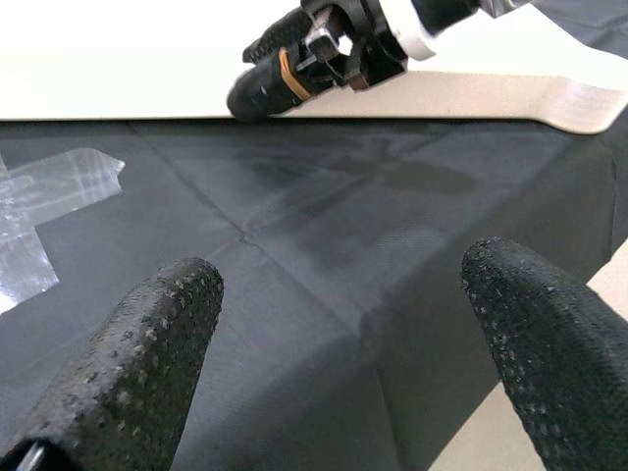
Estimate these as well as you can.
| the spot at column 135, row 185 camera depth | 9 in |
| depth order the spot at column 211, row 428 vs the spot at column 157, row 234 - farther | the spot at column 157, row 234 |
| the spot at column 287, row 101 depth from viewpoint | 8 in |
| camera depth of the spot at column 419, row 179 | 10 in |
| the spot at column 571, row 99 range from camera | 11 in |
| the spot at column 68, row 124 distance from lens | 10 in |
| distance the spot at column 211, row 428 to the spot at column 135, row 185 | 5 in |
